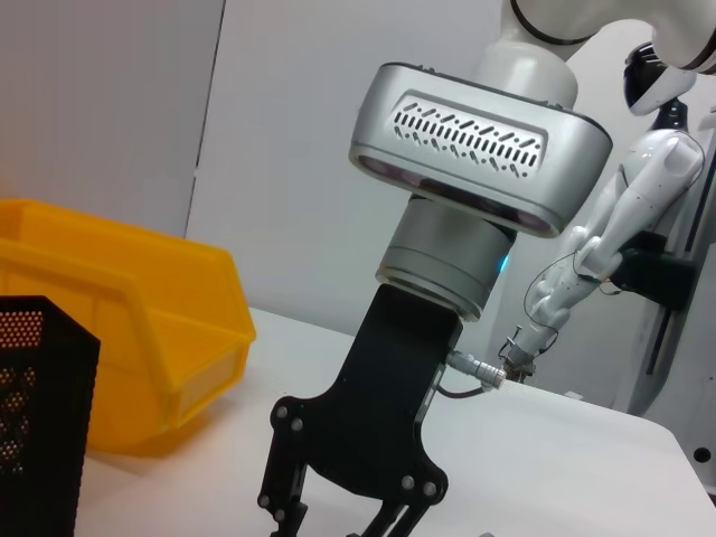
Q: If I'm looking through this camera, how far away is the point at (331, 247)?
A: 82.2cm.
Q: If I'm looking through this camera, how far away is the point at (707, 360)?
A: 182.1cm.
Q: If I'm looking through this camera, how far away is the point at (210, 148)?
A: 82.8cm.
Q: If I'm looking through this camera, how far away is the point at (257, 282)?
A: 84.3cm.
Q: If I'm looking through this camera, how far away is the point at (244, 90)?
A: 81.1cm.
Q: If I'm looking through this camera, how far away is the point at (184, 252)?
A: 52.6cm.
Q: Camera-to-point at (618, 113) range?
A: 234.9cm.
